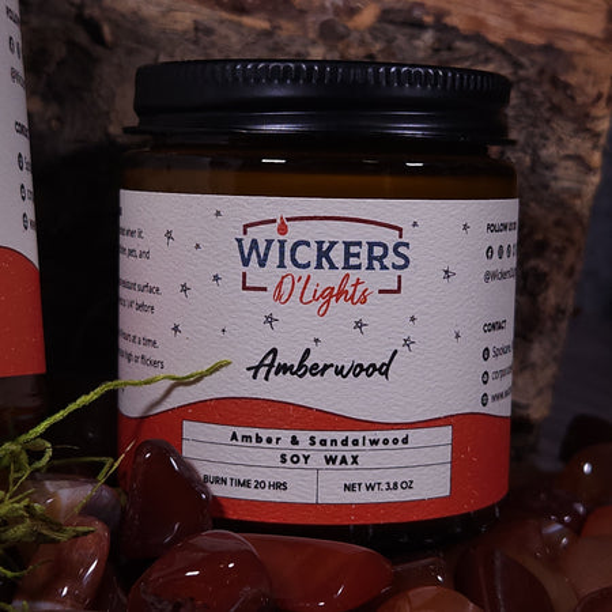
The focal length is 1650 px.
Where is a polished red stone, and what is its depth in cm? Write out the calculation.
Position in the image: (162, 502)
Endpoints: (153, 556), (172, 446)
Size in the image = √((172 - 153)² + (556 - 446)²) = 112 px
Actual size ≈ 1.7 cm
Distance from the camera = focal length × actual size / size in the image = 1650 × 1.7 / 112 = 25.0 cm
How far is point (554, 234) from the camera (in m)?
0.317
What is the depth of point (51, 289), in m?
0.313
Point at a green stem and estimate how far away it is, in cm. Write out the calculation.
Position in the image: (112, 386)
Endpoints: (14, 441), (226, 359)
Size in the image = √((226 - 14)² + (441 - 359)²) = 227 px
Actual size ≈ 3.4 cm
Distance from the camera = focal length × actual size / size in the image = 1650 × 3.4 / 227 = 24.7 cm
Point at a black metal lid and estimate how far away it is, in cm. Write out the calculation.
Position in the image: (323, 98)
Endpoints: (135, 95), (505, 104)
Size in the image = √((505 - 135)² + (104 - 95)²) = 370 px
Actual size ≈ 5.6 cm
Distance from the camera = focal length × actual size / size in the image = 1650 × 5.6 / 370 = 25.0 cm
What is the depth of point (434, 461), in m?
0.264
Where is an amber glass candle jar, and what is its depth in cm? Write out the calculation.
Position in the image: (323, 293)
Endpoints: (278, 64), (376, 546)
Size in the image = √((376 - 278)² + (546 - 64)²) = 492 px
Actual size ≈ 7.7 cm
Distance from the camera = focal length × actual size / size in the image = 1650 × 7.7 / 492 = 25.8 cm
